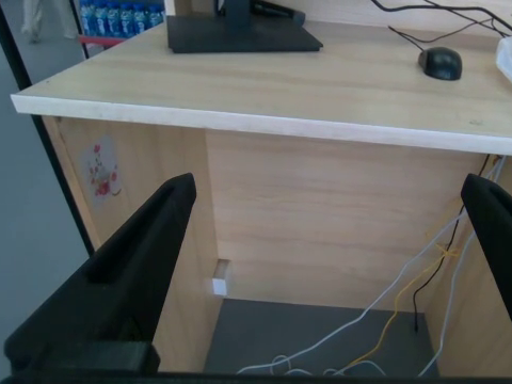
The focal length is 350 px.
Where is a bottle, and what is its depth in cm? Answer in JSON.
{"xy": [117, 31], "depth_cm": 164.9}
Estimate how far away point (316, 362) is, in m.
1.209
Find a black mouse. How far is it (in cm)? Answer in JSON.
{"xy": [440, 60], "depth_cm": 49.2}
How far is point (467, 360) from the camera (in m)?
1.044
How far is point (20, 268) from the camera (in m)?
1.317
